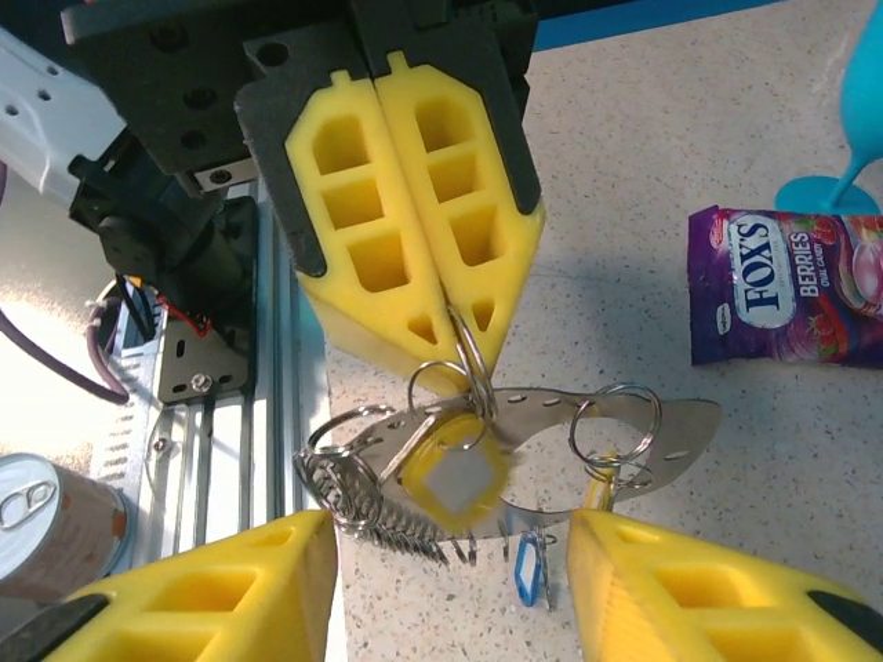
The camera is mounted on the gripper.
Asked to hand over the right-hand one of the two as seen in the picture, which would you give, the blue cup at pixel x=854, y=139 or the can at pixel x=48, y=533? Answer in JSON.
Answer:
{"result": "the blue cup"}
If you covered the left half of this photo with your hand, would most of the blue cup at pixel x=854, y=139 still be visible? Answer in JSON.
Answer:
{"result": "yes"}
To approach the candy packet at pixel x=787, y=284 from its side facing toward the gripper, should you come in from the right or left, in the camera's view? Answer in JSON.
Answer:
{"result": "left"}
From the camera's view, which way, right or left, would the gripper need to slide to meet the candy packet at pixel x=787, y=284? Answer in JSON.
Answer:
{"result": "right"}
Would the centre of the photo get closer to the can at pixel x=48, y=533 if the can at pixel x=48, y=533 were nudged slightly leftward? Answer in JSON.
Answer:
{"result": "no"}
